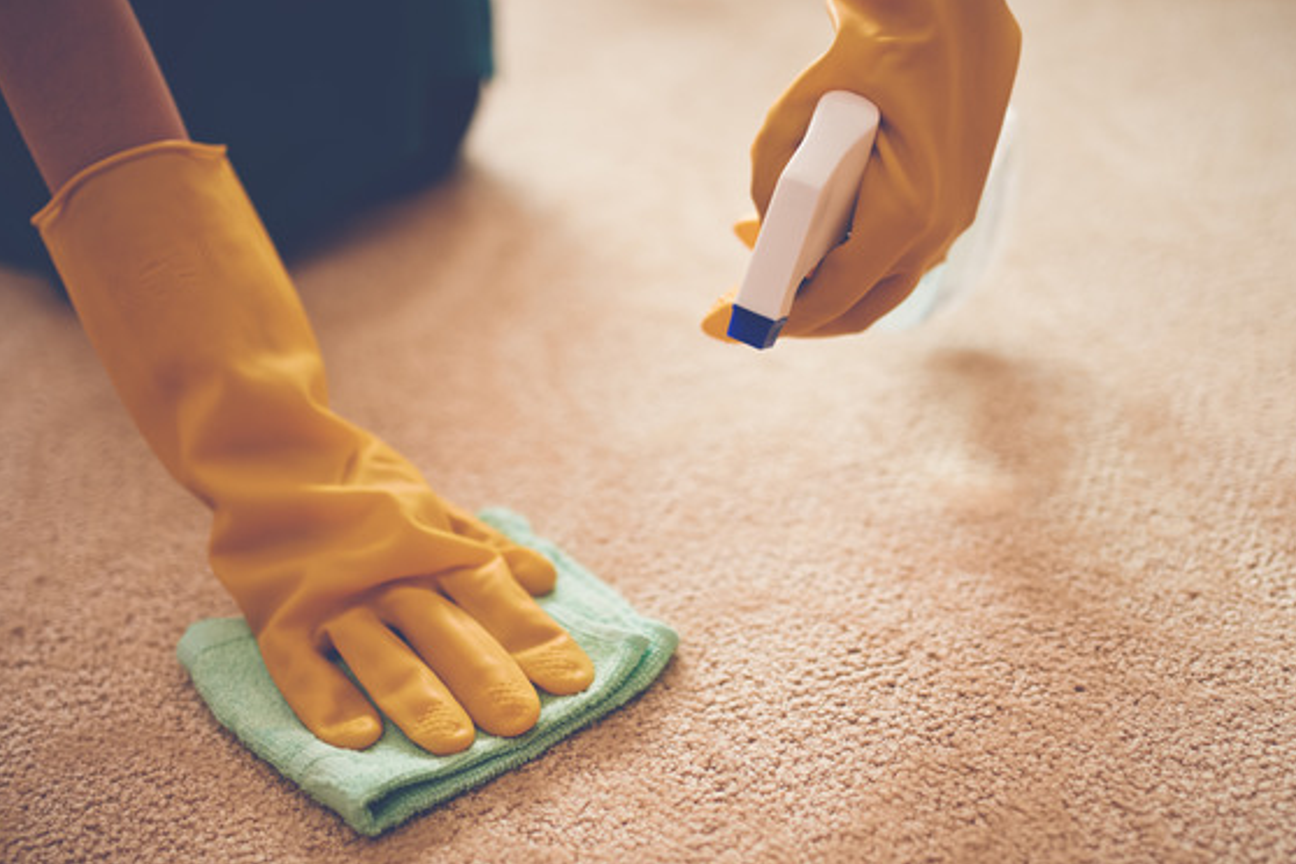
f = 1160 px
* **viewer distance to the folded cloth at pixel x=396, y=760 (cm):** 39.9
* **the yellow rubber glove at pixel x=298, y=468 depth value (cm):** 44.5
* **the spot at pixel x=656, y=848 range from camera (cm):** 38.7
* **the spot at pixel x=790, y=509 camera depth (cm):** 50.9
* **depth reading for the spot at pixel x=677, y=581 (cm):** 48.1
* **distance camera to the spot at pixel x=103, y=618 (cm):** 47.3
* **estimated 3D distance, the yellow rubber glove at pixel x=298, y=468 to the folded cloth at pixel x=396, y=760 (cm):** 12.2
